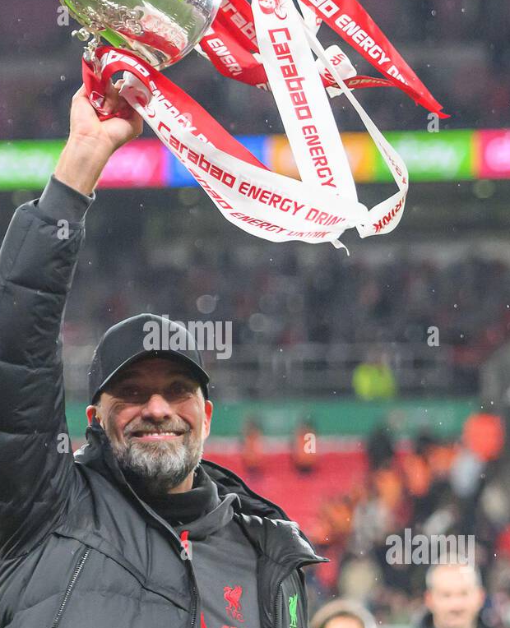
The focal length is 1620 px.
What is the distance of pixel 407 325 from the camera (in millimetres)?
16697

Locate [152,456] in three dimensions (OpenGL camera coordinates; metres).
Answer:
(-0.16, -0.22, -2.49)

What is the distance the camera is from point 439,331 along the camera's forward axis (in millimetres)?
16850

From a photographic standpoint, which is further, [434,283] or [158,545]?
[434,283]

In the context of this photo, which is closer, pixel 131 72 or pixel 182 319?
pixel 131 72

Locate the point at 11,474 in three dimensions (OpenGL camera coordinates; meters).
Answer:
(-0.36, -0.24, -2.38)

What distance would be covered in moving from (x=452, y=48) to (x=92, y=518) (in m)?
16.9

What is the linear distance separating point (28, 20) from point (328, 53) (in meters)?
17.5

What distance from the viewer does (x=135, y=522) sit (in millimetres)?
2476

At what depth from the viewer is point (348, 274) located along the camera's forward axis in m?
17.7

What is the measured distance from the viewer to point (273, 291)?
17.4 m

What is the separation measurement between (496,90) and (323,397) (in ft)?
13.1

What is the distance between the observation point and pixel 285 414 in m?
16.4

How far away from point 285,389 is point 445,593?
11.5 meters

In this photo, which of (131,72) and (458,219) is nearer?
(131,72)

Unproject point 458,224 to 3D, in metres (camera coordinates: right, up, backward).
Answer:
(2.36, 1.03, -19.03)

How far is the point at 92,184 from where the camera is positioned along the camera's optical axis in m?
2.42

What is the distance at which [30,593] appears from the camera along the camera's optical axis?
236cm

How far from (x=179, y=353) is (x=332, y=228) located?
0.31 metres

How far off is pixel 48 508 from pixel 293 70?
0.95m

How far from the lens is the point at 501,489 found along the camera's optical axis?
14375mm
